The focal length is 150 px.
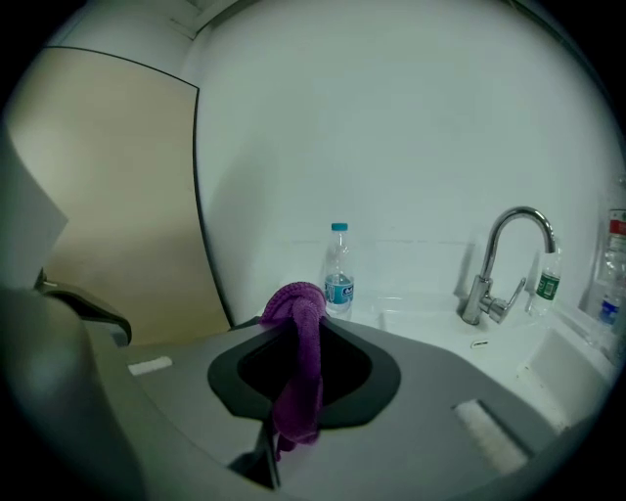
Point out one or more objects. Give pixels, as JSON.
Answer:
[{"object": "cloth", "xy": [299, 372]}]

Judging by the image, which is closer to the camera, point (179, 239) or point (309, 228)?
point (309, 228)

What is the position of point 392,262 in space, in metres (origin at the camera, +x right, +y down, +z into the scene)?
(0.191, 0.036, 0.327)

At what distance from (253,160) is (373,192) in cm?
36.1

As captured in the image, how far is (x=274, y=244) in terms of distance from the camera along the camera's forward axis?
1.397 ft

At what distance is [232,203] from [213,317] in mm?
447

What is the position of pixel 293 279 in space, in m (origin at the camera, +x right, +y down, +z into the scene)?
(-0.055, 0.093, 0.423)

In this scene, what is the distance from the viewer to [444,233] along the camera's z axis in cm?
27.4

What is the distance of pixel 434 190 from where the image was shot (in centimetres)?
26.5

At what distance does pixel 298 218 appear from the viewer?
0.387 meters

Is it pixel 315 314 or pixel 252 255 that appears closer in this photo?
pixel 315 314

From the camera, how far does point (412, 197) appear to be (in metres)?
0.287

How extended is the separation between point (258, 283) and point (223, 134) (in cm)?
57.0

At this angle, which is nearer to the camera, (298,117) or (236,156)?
(298,117)

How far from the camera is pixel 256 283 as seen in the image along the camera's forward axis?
476mm

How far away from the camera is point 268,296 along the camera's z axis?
0.468 meters

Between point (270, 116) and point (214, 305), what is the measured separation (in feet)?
2.305

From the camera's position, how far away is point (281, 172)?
14.93 inches
